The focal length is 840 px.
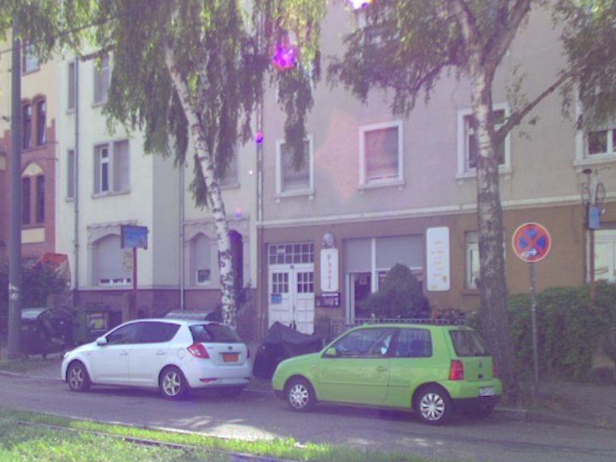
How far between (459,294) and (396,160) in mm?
4492

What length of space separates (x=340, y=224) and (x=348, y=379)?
47.0 ft

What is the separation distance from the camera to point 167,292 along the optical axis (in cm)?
3006

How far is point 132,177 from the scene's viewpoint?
3025 cm

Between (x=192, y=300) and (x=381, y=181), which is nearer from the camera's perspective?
(x=381, y=181)

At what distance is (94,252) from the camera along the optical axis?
3145 cm

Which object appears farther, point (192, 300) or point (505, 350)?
point (192, 300)

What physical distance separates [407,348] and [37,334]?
12.9 m

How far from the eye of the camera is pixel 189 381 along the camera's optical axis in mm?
14417

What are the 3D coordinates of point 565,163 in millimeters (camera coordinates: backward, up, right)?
(-23072, 1668, 6653)

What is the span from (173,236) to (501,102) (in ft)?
41.0

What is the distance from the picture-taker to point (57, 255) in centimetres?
3486

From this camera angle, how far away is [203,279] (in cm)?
3104

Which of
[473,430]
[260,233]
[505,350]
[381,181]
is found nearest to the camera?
[473,430]

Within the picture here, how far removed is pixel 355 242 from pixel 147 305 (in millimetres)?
7992

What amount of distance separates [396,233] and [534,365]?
9.26 m

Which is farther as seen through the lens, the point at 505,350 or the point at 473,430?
the point at 505,350

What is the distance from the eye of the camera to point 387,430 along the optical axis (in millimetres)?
11583

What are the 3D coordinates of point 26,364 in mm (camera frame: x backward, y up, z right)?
(-21486, -3456, -7551)

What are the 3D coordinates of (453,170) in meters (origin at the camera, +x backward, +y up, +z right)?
(-24.85, 1.66, 4.06)

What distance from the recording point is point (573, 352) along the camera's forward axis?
647 inches

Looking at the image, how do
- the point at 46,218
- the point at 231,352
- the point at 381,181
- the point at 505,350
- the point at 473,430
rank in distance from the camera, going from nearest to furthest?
the point at 473,430, the point at 505,350, the point at 231,352, the point at 381,181, the point at 46,218

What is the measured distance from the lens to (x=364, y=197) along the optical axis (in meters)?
26.4
